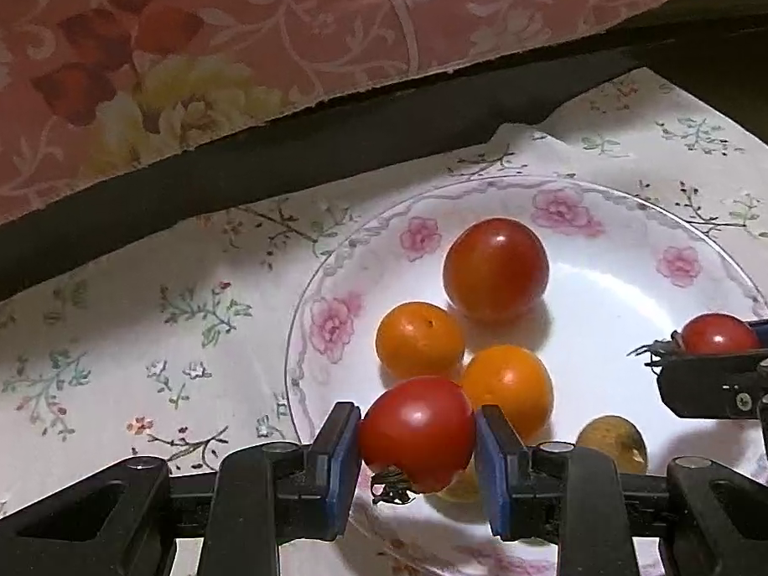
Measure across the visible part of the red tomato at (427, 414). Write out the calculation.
Actual size ≈ 2.4 cm
Opposite edges: (402, 471), (444, 377)
Size in the image = sqrt((444 - 402)^2 + (471 - 377)^2) = 103 px
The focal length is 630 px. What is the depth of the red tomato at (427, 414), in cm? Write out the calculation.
Distance = focal length * actual size / size in the image = 630 * 2.4 / 103 = 14.7 cm
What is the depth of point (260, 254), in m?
0.29
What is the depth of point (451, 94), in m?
0.32
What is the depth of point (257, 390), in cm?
23.6
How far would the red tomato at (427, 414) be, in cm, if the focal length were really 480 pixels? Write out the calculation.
Distance = focal length * actual size / size in the image = 480 * 2.4 / 103 = 11.2 cm
